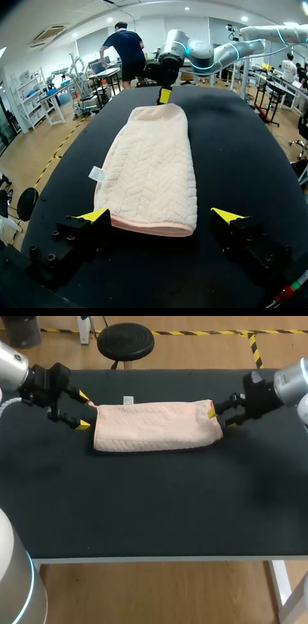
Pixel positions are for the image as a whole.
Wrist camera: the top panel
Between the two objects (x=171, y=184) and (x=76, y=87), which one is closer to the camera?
(x=171, y=184)

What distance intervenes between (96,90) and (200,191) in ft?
8.157

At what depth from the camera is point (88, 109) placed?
218.3 centimetres

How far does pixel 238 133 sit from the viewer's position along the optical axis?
34.3 centimetres

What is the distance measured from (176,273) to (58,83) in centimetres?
384.9

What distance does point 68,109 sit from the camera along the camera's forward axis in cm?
281.3

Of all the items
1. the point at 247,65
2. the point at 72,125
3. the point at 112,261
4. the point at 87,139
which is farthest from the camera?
the point at 72,125

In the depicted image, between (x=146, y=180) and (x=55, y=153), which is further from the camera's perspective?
(x=55, y=153)

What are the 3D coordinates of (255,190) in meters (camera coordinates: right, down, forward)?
(0.204, 0.073, 0.210)

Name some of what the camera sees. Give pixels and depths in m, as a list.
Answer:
- towel (149, 174): 0.233 m

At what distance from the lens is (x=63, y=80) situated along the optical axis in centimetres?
240.6

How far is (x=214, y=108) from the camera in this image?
461mm

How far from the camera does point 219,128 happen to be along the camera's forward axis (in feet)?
1.200

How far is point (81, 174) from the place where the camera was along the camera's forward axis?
0.290 meters

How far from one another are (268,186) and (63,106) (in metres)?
4.411

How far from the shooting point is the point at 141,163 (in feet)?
0.829

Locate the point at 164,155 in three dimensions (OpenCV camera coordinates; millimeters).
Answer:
(20, 3, 259)

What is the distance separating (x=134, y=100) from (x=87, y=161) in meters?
0.376
